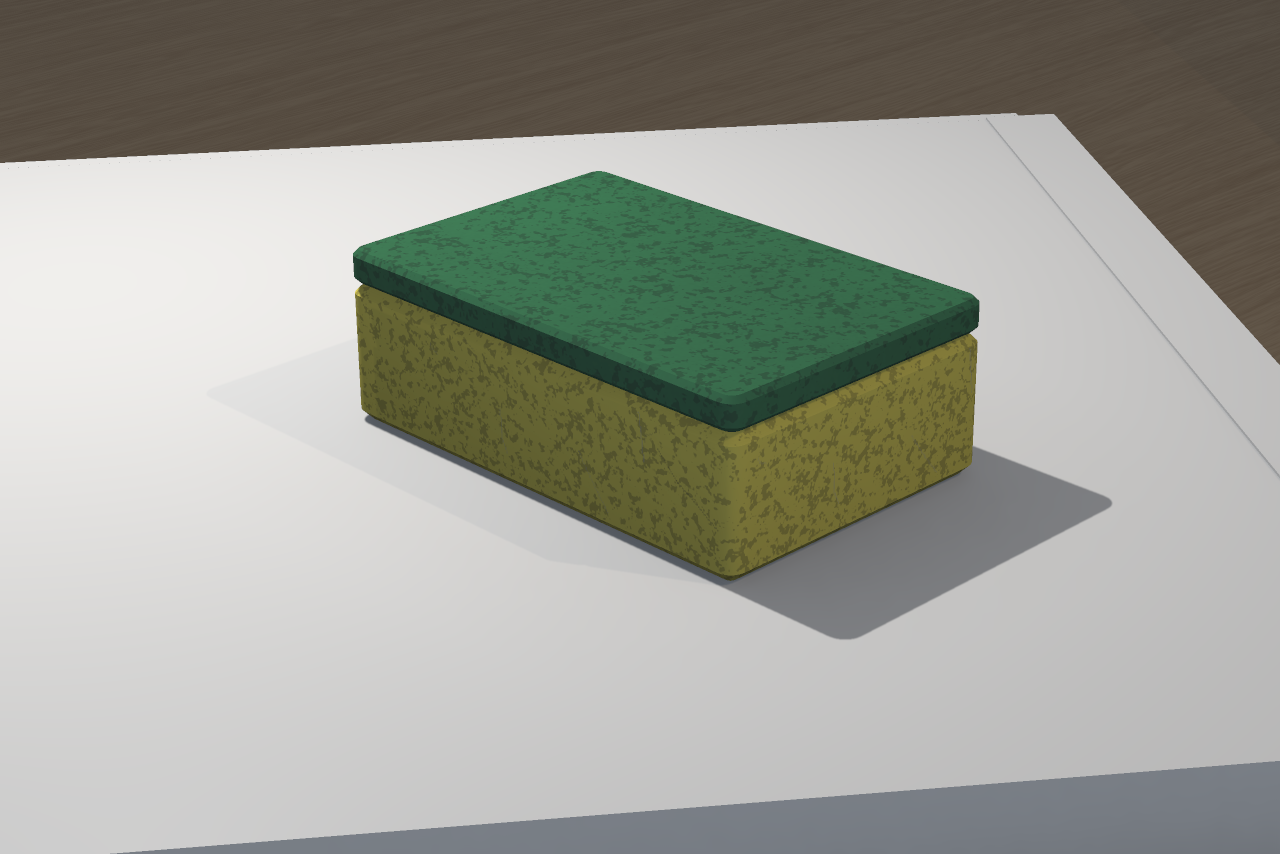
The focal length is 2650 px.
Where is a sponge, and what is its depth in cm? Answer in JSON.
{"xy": [669, 366], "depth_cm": 40.7}
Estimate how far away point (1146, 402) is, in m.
0.471
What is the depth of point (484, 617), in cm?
40.1
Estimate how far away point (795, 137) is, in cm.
60.9
